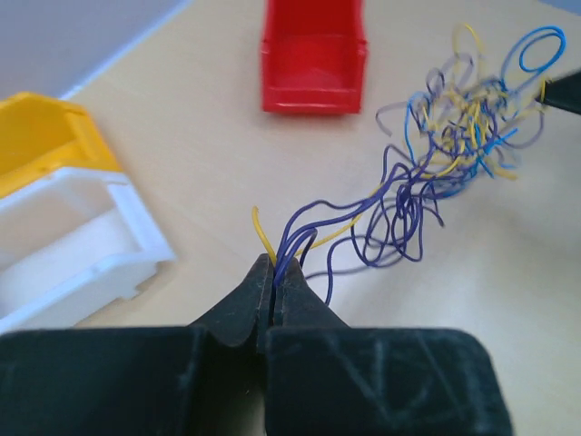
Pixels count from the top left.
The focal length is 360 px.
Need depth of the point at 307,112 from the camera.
43.4 centimetres

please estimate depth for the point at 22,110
38.6 centimetres

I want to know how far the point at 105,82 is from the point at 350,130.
35.0 centimetres

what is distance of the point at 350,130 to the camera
45.0 centimetres

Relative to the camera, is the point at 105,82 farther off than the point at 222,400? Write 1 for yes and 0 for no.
1

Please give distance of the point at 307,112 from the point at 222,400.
41.6 centimetres

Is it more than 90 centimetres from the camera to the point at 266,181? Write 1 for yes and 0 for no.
0

